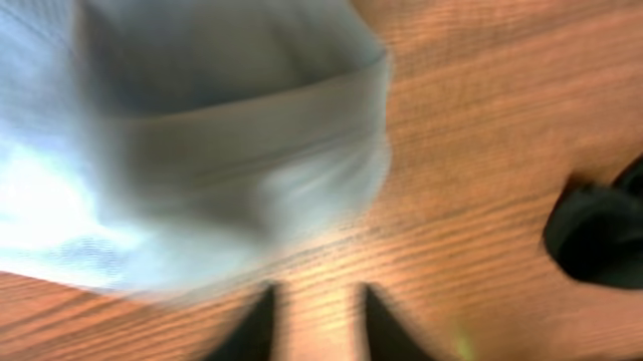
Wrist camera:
To center on the beige garment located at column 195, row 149, the arm must translate left.
In the end effector frame, the vertical misalignment between the approach axis and the beige garment is 0.023 m up.
Only counting the approach direction, the beige garment is forward of the fingertip plane by 0.065 m.
